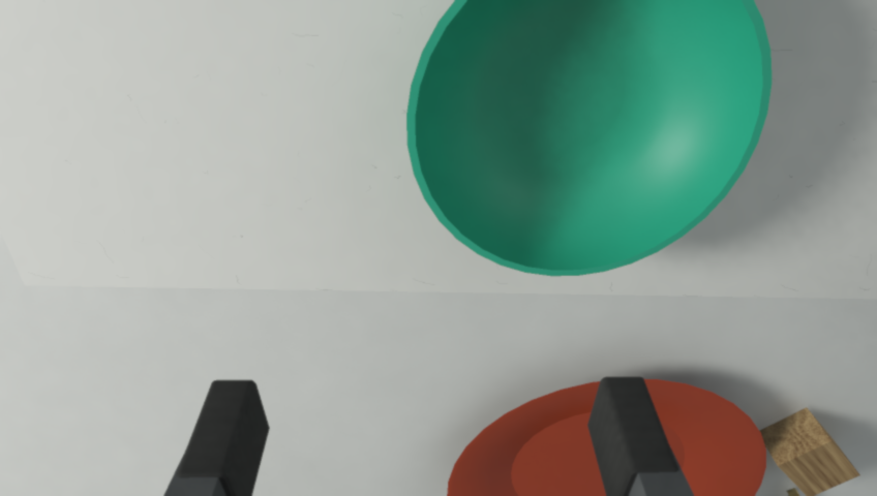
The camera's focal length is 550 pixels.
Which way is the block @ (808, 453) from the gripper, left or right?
Right.
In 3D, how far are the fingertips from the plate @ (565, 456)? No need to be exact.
25 cm.
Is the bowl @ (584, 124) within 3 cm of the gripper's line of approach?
Nope.
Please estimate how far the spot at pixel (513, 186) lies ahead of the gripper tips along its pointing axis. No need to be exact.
13 cm.
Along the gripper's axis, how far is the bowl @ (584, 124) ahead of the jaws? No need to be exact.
13 cm.
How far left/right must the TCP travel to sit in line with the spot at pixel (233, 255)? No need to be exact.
Left by 9 cm.
